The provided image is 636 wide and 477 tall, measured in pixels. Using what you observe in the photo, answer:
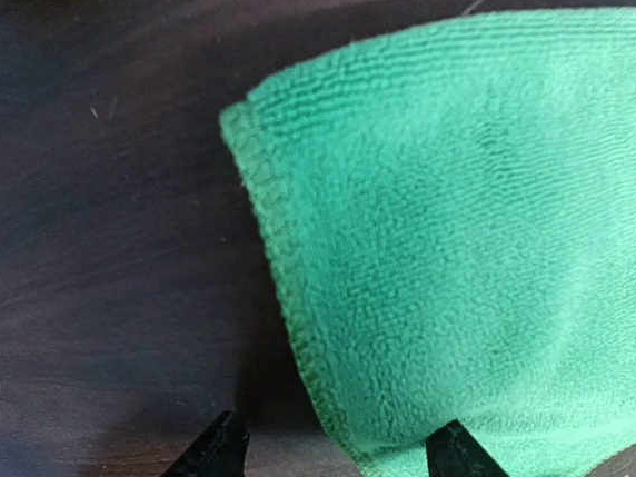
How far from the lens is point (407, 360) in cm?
8.4

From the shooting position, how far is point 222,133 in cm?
8.1

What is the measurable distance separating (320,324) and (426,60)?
6.3 centimetres

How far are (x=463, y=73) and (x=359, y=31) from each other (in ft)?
0.081

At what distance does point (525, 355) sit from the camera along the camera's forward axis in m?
0.084

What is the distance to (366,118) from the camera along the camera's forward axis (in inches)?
2.97

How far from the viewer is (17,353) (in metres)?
0.100

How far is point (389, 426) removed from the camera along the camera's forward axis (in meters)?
0.086

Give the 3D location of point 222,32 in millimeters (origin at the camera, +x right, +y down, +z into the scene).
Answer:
(-22, -47, 76)

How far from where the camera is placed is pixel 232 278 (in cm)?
8.8

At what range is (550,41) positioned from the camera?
0.069 m

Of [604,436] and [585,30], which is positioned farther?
[604,436]

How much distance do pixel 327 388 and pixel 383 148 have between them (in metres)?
0.057

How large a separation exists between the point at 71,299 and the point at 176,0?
0.086 meters

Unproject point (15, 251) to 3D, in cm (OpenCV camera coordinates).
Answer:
(-9.5, 0.4, 9.1)

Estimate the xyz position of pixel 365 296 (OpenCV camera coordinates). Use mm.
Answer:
(11, 13, 83)

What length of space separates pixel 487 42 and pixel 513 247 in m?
0.048

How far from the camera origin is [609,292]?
3.19 inches
